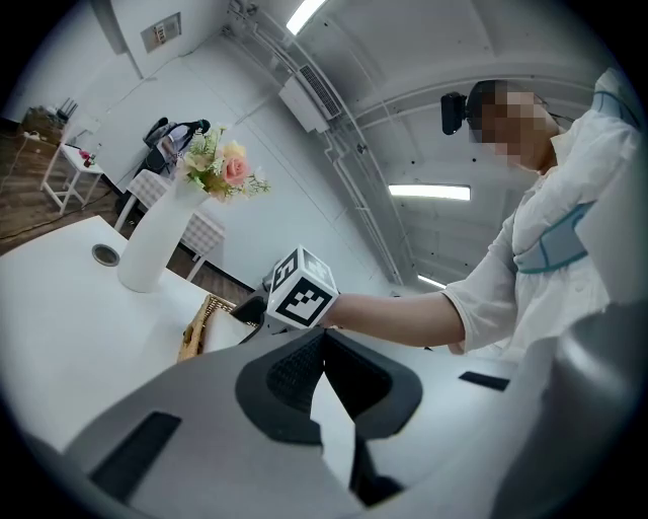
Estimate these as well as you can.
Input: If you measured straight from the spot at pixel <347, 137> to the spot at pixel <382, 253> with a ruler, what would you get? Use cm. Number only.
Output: 305.4
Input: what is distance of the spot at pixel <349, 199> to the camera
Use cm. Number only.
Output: 335.4
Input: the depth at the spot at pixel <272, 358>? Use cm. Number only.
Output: 6.4
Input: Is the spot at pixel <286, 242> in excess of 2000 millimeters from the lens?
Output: yes
